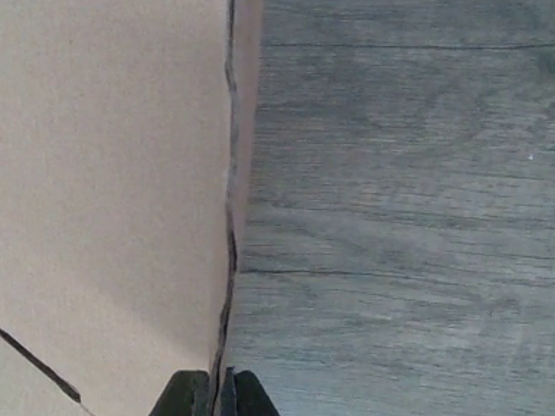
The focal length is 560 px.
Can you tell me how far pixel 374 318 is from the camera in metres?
0.267

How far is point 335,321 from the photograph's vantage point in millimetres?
266

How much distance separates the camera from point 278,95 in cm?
27.7

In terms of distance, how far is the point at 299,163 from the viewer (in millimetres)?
274

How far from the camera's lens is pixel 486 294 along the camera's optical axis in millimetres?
270

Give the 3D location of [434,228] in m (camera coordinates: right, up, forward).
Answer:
(0.072, -0.009, 0.272)

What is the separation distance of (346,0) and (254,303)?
15.5 centimetres

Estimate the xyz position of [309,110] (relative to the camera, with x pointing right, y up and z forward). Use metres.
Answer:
(0.015, 0.048, 0.277)

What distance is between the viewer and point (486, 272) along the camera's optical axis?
0.888 feet

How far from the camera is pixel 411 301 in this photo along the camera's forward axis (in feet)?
0.880

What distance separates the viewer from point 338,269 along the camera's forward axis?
0.882 ft

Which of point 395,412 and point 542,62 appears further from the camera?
point 542,62

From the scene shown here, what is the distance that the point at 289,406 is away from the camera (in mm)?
261

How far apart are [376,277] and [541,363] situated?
80mm

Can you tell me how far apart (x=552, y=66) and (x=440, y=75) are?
5.2cm

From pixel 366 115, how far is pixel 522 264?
98 millimetres

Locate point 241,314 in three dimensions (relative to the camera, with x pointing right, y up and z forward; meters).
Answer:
(-0.017, -0.050, 0.264)

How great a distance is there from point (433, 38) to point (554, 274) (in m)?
0.123

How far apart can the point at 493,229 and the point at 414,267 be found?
40 mm
